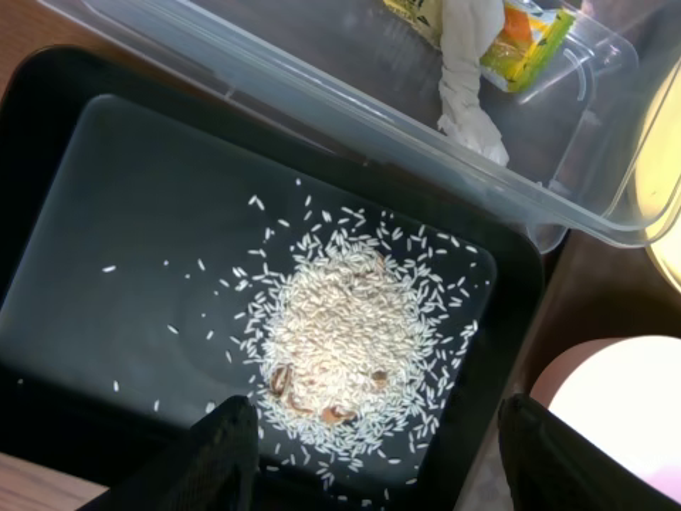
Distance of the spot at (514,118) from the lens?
Somewhere near 26.3 cm.
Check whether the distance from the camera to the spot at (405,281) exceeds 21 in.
No.
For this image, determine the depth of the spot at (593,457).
The spot at (593,457) sits about 6.3 cm away.
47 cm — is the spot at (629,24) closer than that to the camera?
Yes.
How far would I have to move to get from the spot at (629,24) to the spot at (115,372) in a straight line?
roughly 35.5 cm
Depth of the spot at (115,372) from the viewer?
That's 26.4 cm.
